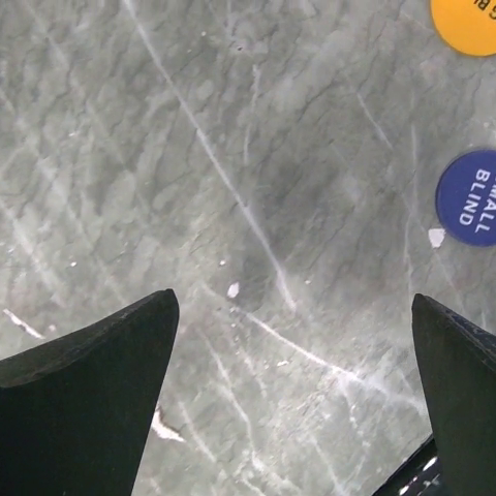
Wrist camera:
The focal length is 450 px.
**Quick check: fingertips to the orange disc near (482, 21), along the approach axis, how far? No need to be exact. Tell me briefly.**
About 13 centimetres, forward only.

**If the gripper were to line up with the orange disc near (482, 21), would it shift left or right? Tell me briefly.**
Right!

